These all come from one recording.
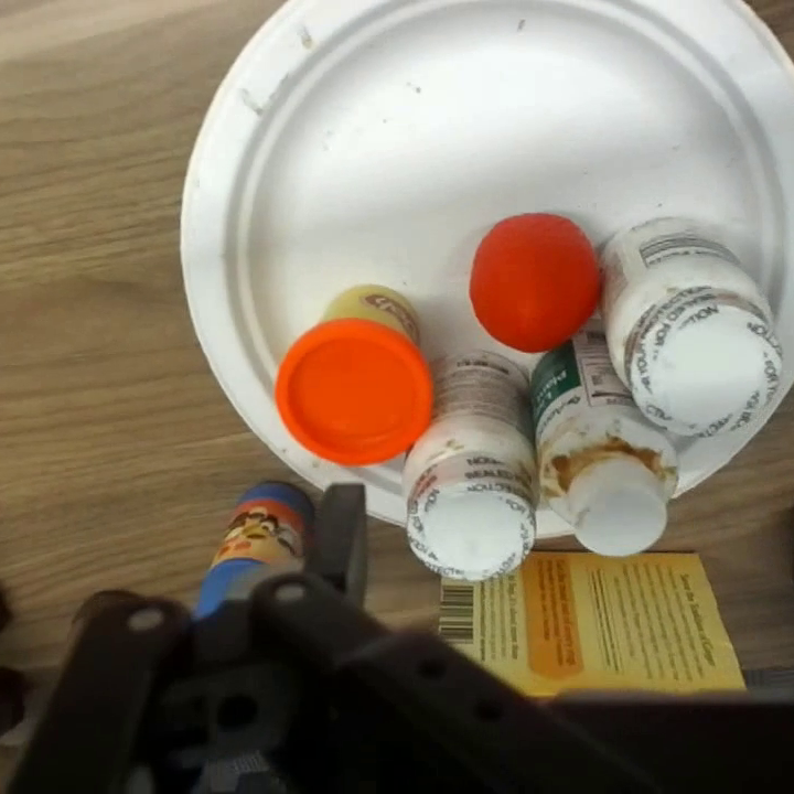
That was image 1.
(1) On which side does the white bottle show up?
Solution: right
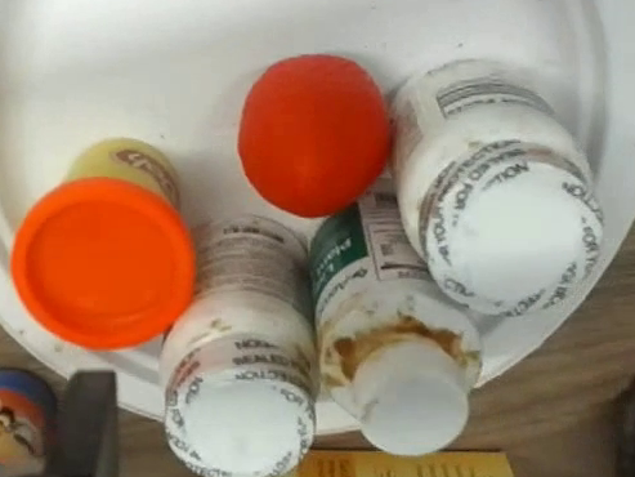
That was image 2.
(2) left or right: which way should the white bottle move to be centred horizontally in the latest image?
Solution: left
